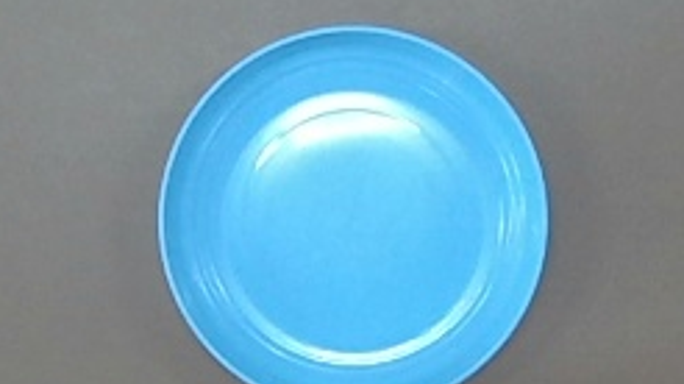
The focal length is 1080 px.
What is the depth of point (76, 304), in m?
0.575
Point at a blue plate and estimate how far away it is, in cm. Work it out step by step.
Location: (357, 218)
Opposite edges: (159, 221), (549, 221)
Size in pixels = 549 - 159 = 390 px
Actual size: about 19.7 cm
Distance = focal length * actual size / size in pixels = 1080 * 19.7 / 390 = 54.6 cm
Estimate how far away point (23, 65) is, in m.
0.561
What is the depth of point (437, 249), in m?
0.566
